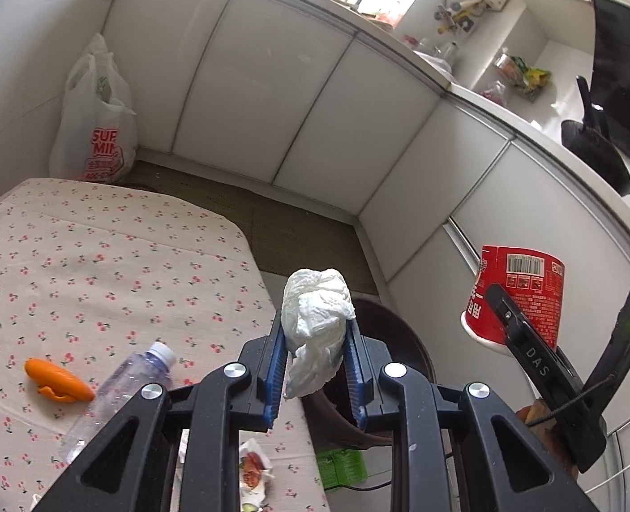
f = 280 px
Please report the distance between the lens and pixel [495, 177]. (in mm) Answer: ~599 mm
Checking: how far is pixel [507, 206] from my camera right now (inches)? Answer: ~22.0 in
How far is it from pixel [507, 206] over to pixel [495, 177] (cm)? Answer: ~9.6 cm
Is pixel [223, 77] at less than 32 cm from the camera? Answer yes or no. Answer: no
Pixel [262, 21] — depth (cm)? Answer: ~57.9 cm
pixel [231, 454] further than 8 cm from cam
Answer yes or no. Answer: no
